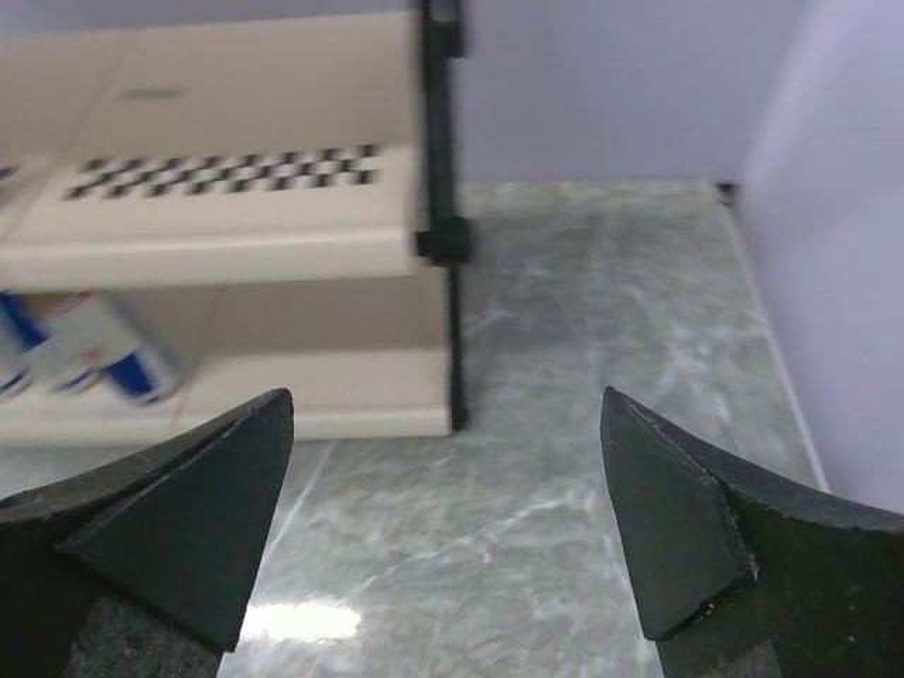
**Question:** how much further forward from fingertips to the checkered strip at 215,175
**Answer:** 19.6 cm

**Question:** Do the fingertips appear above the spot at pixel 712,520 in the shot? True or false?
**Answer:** True

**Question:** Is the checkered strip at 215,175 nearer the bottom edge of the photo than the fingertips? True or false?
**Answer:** False

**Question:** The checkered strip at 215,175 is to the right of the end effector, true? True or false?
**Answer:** False

